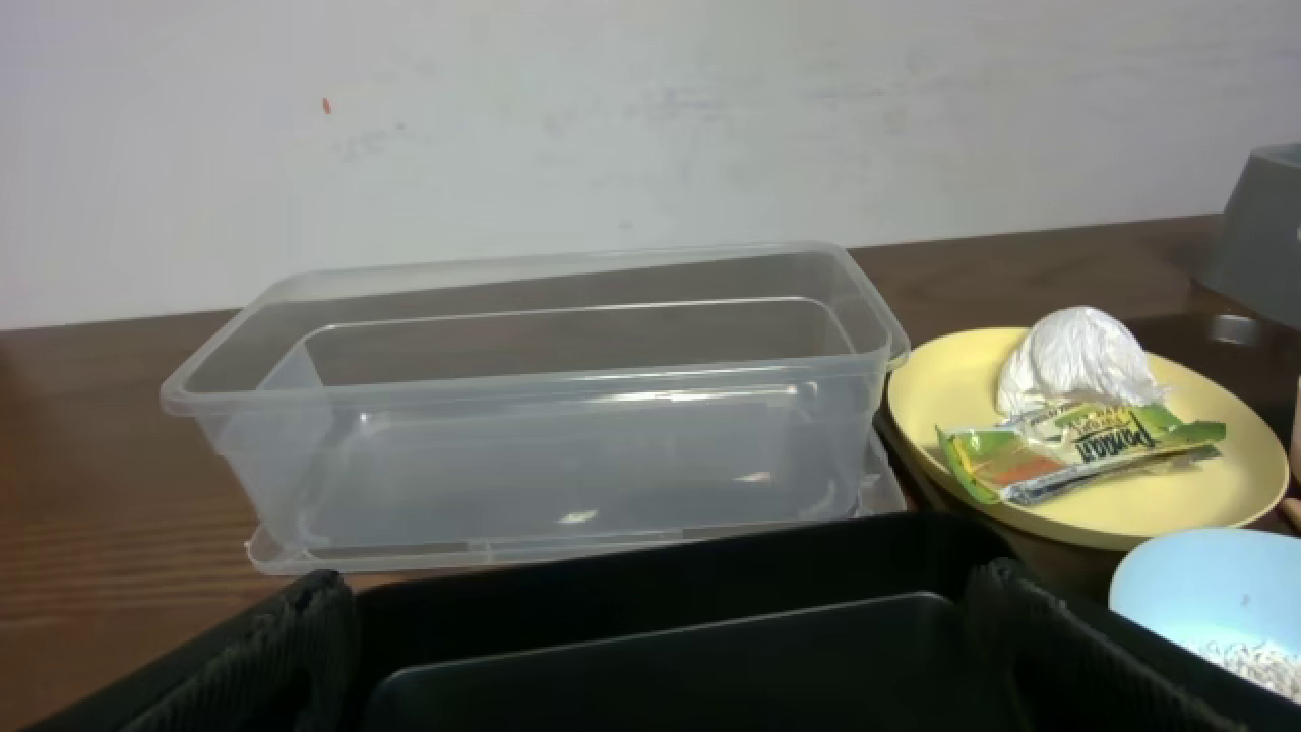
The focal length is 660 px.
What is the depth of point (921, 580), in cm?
28.3
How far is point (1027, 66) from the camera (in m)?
0.549
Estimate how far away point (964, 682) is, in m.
0.250
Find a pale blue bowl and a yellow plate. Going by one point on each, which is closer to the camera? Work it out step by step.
Pale blue bowl: pixel (1208, 580), depth: about 24.4 cm
Yellow plate: pixel (1216, 495), depth: about 31.4 cm
Comparison: 24.4 < 31.4
Closer to the camera: pale blue bowl
